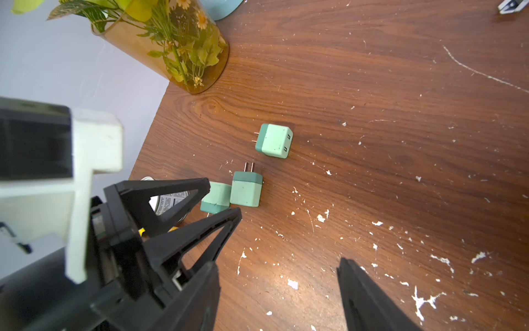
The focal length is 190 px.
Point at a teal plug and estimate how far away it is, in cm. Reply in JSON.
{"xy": [274, 139], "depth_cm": 28.5}
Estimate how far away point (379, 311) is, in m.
0.06
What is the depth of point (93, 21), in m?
0.28
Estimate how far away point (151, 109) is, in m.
0.52
